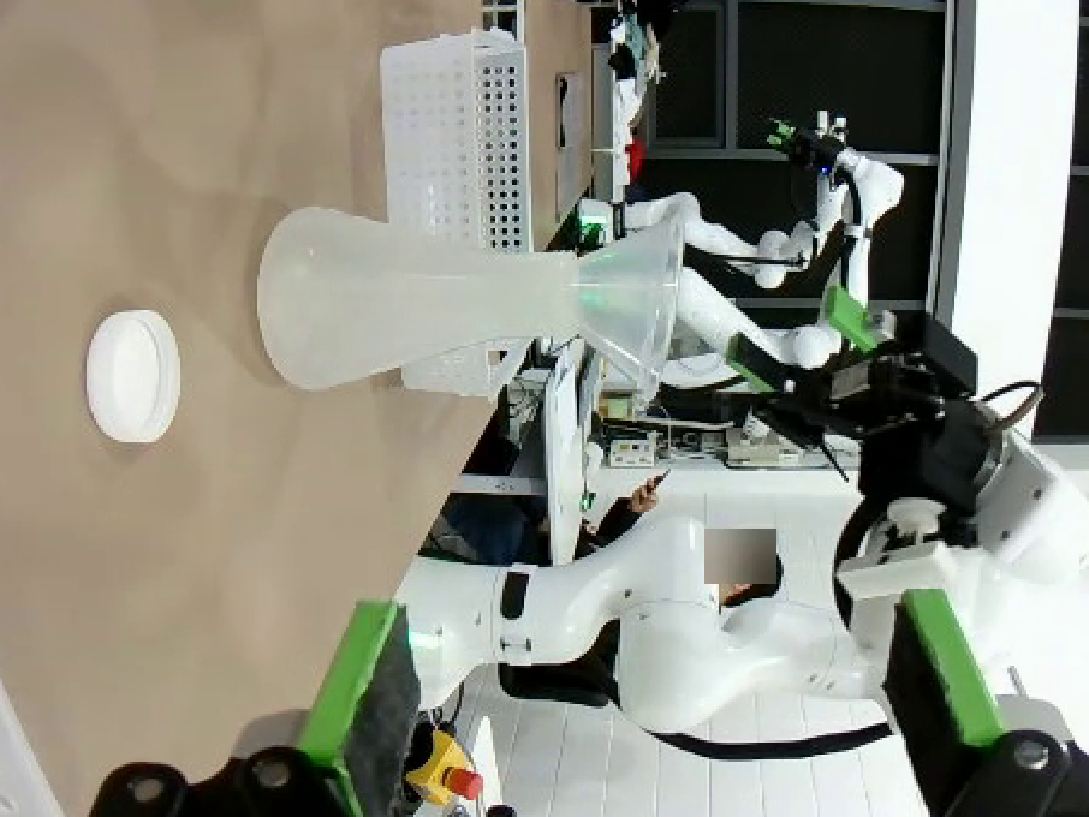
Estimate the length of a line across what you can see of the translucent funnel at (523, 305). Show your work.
Actual size ≈ 22.0 cm
Edge pixels: (257, 295), (673, 312)
Size in the image = √((673 - 257)² + (312 - 295)²) = 416 px
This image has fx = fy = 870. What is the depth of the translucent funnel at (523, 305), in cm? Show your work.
Depth = focal length × actual size / size in the image = 870 × 22.0 / 416 = 46.0 cm
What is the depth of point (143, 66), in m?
0.305
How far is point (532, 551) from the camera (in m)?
2.537
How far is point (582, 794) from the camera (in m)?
2.965
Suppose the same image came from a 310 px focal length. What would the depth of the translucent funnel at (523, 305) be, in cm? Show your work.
Depth = focal length × actual size / size in the image = 310 × 22.0 / 416 = 16.4 cm
